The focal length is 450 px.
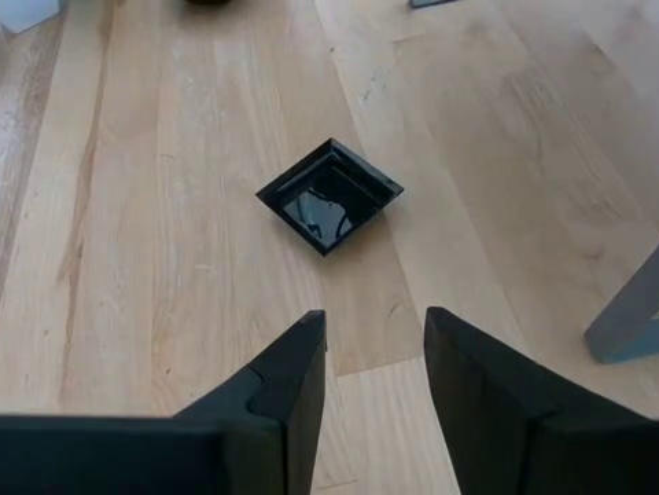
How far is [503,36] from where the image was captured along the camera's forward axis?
0.342 metres

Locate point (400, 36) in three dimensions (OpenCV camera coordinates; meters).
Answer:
(0.057, -0.169, 0.356)

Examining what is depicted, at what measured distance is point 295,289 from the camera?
9.66 inches

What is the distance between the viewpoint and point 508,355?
78 millimetres

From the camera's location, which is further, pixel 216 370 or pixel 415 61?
pixel 415 61

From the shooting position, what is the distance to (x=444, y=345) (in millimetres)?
89

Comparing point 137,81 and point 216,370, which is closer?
point 216,370

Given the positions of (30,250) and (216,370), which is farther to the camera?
(30,250)

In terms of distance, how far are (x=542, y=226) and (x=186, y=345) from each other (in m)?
0.207

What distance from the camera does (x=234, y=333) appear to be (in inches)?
9.26

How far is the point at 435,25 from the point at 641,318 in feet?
0.919

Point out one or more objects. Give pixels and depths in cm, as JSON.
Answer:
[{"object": "small square plate", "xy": [330, 195], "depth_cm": 26.7}]

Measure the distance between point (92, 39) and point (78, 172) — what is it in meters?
0.170

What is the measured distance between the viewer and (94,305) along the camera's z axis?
25.4cm

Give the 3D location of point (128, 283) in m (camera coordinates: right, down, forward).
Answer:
(-0.118, 0.021, 0.259)

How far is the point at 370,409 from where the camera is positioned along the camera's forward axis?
0.681ft

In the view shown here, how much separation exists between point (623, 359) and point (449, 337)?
0.168m

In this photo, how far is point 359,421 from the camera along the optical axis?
20.5 centimetres
